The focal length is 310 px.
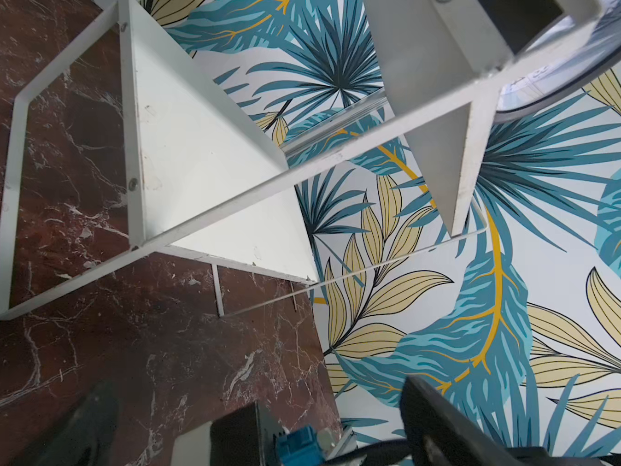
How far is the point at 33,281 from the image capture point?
230mm

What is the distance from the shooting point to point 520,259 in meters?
0.75

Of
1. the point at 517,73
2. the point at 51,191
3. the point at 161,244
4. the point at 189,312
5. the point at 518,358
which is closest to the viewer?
the point at 517,73

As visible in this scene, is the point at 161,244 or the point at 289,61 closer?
the point at 161,244

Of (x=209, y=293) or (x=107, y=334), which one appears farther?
(x=209, y=293)

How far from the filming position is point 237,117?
13.64 inches

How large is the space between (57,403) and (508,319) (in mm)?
799

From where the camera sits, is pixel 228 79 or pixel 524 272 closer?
pixel 228 79

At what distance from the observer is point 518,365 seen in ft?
2.38

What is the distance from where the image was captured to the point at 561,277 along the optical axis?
28.52 inches

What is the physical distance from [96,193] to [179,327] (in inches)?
7.16

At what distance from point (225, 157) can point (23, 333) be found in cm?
21.5

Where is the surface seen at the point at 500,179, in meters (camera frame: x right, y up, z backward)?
(0.422, 0.118, -0.788)

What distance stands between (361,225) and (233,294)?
47.0 cm

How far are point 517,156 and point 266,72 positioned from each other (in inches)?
23.63

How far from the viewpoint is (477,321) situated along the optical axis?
0.76 metres

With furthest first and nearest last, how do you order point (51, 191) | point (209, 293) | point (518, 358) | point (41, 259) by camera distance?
point (518, 358) → point (209, 293) → point (51, 191) → point (41, 259)

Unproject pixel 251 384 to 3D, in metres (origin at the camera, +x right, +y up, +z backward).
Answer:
(-0.095, -0.219, -0.483)

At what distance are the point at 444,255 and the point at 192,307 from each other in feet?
2.02

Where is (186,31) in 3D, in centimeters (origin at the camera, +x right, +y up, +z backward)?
(-23.7, 36.1, -54.1)

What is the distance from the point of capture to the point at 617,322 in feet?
2.25

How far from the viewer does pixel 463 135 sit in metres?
0.16

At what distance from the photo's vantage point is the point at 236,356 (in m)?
0.47
